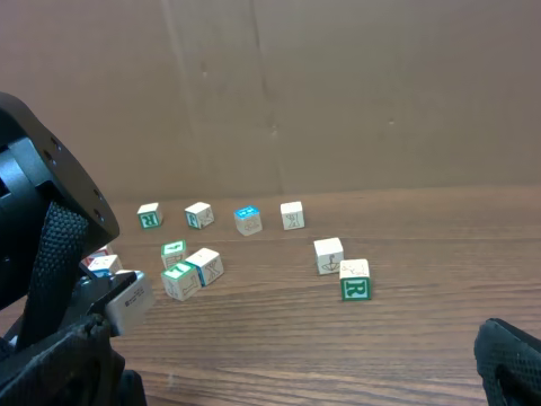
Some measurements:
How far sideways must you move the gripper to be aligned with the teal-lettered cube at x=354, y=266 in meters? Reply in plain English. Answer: The sideways correction needed to align the end effector with the teal-lettered cube at x=354, y=266 is 0.053 m to the right.
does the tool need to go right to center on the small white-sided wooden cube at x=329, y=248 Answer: Yes
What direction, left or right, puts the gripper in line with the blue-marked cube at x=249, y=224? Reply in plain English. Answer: Compared with the jaws, the blue-marked cube at x=249, y=224 is off to the left.
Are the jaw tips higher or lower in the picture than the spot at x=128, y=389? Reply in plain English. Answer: In the picture, the jaw tips appear higher than the spot at x=128, y=389.
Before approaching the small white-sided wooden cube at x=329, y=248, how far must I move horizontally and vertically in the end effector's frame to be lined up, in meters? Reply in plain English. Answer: Aligning the claw with the small white-sided wooden cube at x=329, y=248 in gripper coordinates takes 0.030 m to the right and 0.152 m down.
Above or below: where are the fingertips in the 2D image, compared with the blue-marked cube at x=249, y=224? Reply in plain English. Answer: The fingertips appear below the blue-marked cube at x=249, y=224 in the 2D image.
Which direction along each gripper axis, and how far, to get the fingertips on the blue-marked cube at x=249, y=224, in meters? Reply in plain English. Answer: In the tool frame, the offset from the fingertips to the blue-marked cube at x=249, y=224 is 0.079 m to the left, 0.182 m down and 0.400 m forward.
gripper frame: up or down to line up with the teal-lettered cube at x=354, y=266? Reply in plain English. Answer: For pointing at the teal-lettered cube at x=354, y=266, the required vertical shift in the gripper's frame is down.
